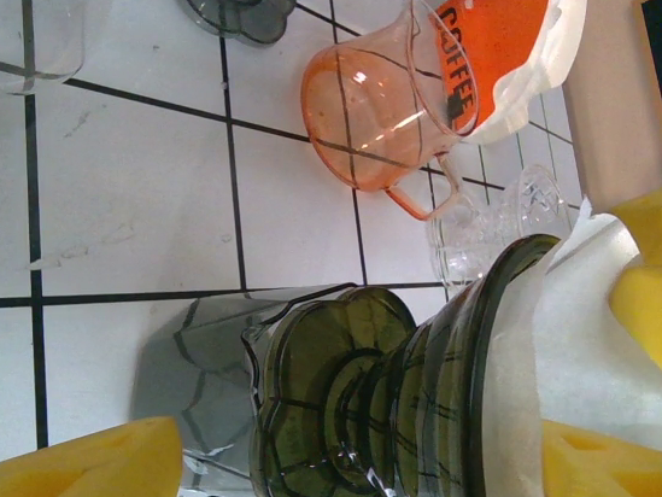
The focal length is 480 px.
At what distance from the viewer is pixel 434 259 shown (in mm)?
397

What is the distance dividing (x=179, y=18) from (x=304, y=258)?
153 mm

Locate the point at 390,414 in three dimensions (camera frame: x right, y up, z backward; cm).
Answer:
(1.6, -4.4, -12.5)

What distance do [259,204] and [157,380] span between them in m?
0.114

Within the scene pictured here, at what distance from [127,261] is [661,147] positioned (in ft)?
2.462

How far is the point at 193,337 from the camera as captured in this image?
0.683 feet

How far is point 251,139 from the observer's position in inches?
11.33

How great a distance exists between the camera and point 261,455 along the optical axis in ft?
0.459

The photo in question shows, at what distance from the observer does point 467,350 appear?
9.4 cm

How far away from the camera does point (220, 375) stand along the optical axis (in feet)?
0.574

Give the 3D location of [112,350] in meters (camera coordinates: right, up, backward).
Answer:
(-0.097, -0.045, -0.210)

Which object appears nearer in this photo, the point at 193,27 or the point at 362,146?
the point at 193,27

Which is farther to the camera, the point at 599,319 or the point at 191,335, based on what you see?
the point at 191,335

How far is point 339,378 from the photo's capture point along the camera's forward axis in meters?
0.163

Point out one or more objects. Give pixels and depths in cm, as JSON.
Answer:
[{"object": "filter", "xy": [595, 337], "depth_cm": 12.5}, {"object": "dripper", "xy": [438, 422], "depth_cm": 9.7}, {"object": "orange pitcher", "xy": [373, 109], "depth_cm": 37.1}]

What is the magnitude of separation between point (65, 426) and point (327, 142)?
226 millimetres

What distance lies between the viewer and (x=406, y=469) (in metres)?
0.111

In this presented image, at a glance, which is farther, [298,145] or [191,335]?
[298,145]
